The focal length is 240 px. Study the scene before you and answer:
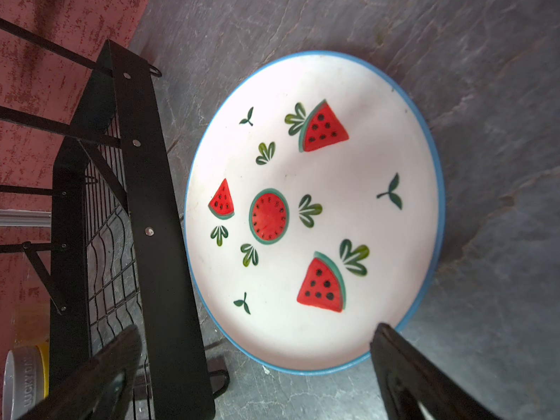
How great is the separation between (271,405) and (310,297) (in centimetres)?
9.2

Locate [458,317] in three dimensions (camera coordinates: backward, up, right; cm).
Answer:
(-13.0, -5.0, 8.7)

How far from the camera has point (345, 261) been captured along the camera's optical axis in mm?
154

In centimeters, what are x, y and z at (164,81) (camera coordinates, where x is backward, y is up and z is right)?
(-31.5, 16.9, -16.3)

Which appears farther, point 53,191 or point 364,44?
point 53,191

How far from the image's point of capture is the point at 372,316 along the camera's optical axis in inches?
5.53

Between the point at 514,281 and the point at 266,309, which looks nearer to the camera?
the point at 514,281

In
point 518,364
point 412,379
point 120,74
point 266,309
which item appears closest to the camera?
point 412,379

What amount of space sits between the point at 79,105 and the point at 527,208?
48.5cm

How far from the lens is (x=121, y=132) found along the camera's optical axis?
9.07 inches

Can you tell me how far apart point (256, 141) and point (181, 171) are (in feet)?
0.41

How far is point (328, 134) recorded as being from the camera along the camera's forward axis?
0.542 ft

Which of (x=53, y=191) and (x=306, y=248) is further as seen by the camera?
(x=53, y=191)

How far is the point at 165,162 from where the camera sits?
261 mm

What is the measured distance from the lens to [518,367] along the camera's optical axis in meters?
0.12

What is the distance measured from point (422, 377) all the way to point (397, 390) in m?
0.02

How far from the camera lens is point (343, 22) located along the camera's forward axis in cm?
17.3

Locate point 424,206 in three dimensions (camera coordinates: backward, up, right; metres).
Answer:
(-0.130, 0.002, 0.072)

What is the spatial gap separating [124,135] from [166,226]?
101 millimetres

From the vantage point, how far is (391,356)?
0.09 metres

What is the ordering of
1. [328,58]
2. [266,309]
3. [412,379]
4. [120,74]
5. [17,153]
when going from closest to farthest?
[412,379], [328,58], [266,309], [120,74], [17,153]

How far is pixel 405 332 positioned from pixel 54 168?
564 mm

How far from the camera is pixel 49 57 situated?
385 millimetres
